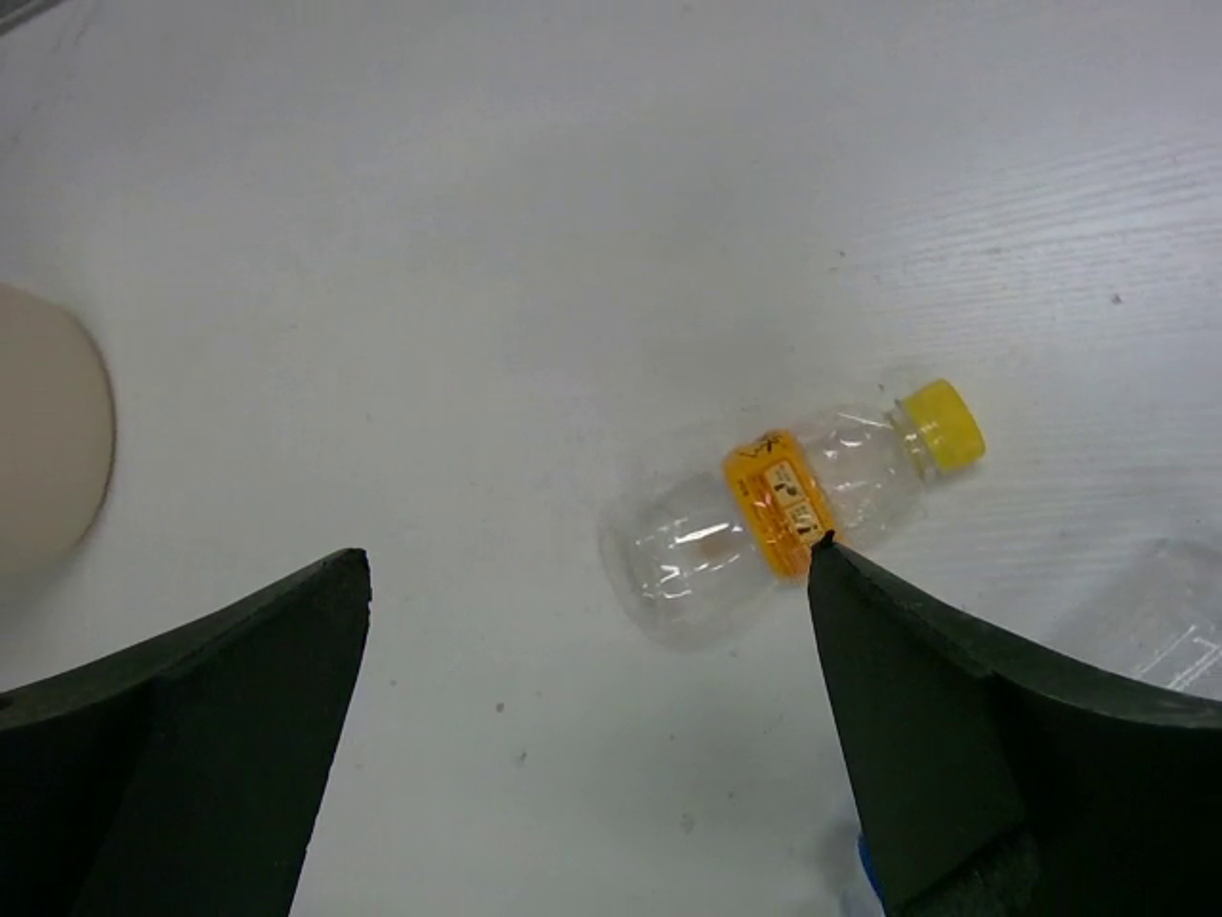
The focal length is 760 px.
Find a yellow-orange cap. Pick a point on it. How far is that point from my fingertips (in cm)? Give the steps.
Where the fingertips would meet: at (588, 561), depth ≈ 14.9 cm
Yellow-orange cap: at (940, 415), depth ≈ 26.6 cm
Forward = object depth − fingertip depth = 26.6 − 14.9 = 11.7 cm
Right of the fingertips ≈ 12.0 cm
Down from the fingertips ≈ -3.6 cm
Distance = √(forward² + right² + down²) = √(11.7² + 12.0² + (-3.6)²) = 17.1 cm
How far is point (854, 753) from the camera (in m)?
0.121
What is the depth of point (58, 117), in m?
0.539
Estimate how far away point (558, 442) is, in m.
0.368
